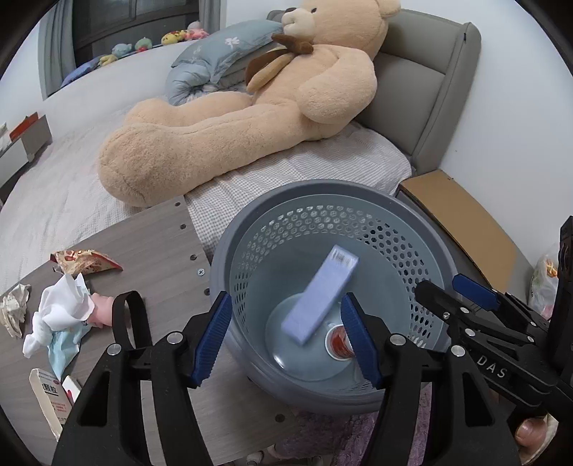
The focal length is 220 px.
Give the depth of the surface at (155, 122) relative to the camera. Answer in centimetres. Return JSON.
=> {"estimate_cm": 46.0}
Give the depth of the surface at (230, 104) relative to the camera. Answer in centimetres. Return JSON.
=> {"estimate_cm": 59.9}
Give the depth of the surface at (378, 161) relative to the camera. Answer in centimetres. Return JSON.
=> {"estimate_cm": 59.8}
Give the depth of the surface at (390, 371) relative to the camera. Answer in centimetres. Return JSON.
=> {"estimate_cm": 6.0}
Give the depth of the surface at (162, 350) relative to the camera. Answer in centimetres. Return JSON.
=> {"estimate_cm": 6.3}
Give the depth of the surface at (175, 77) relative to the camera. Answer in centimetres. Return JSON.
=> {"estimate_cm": 71.5}
